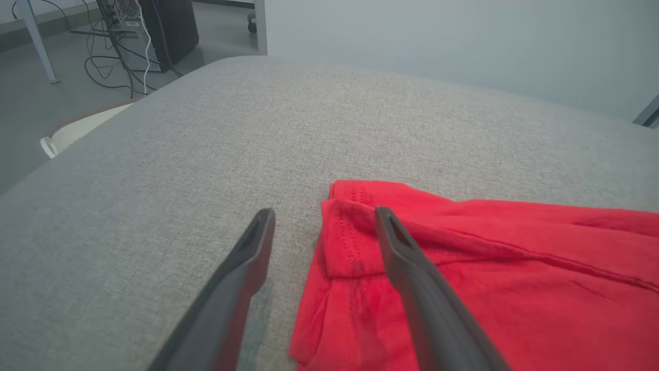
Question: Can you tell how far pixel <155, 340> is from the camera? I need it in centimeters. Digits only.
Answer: 12.2

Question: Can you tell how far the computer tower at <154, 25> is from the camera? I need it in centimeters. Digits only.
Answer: 96.8

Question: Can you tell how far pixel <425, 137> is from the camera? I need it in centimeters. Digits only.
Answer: 23.4

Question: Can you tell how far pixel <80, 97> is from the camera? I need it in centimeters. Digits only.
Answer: 103.8

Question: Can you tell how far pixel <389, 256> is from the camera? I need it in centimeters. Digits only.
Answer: 8.0

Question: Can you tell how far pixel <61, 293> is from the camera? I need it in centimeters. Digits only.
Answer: 13.3

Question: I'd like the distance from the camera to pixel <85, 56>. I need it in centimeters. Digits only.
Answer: 123.6

